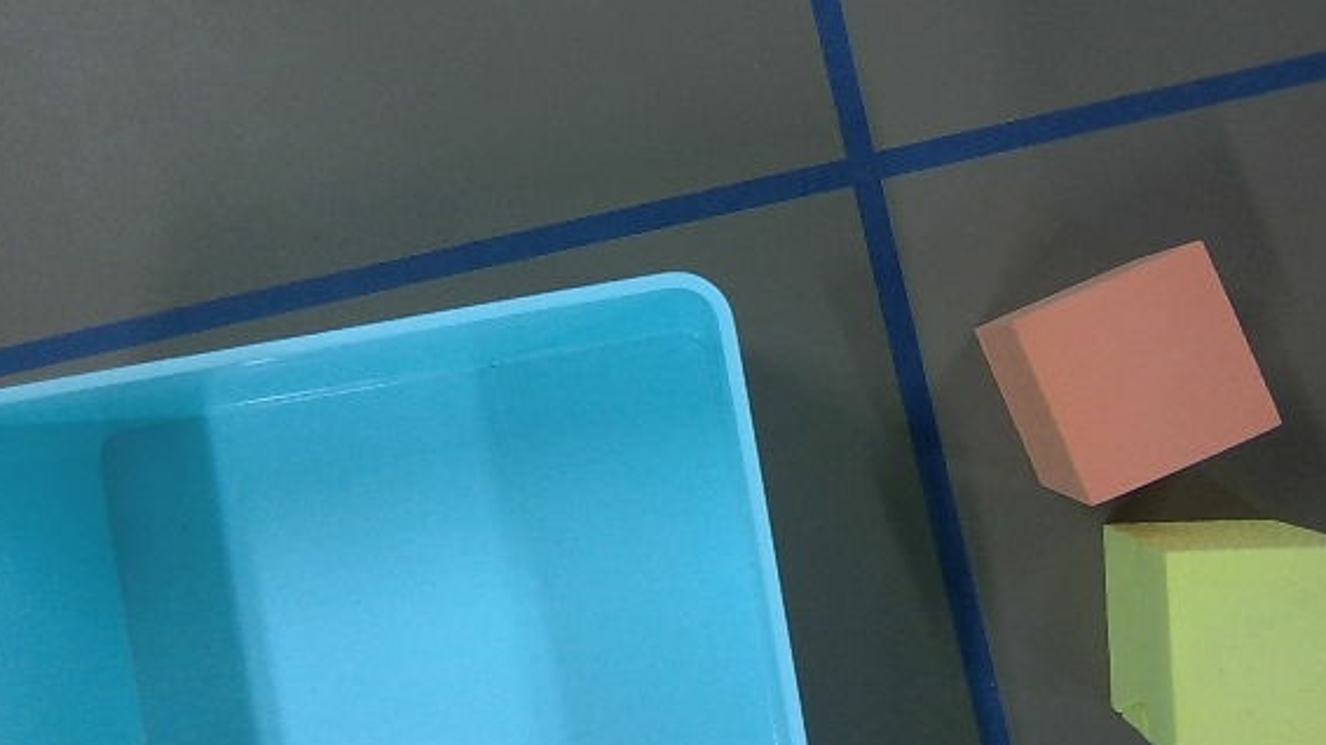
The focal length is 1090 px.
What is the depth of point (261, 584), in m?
0.386
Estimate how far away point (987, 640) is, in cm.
38.3
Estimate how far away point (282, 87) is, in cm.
39.2
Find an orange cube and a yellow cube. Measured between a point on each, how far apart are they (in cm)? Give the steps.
Orange cube: at (1125, 373), depth ≈ 32.7 cm
Yellow cube: at (1238, 640), depth ≈ 32.6 cm
Gap across the image ≈ 8.7 cm
Depth gap = 32.7 - 32.6 = 0.1 cm
Total distance = sqrt(gap across the image^2 + depth gap^2) = sqrt(8.7^2 + 0.1^2) = 8.7 cm
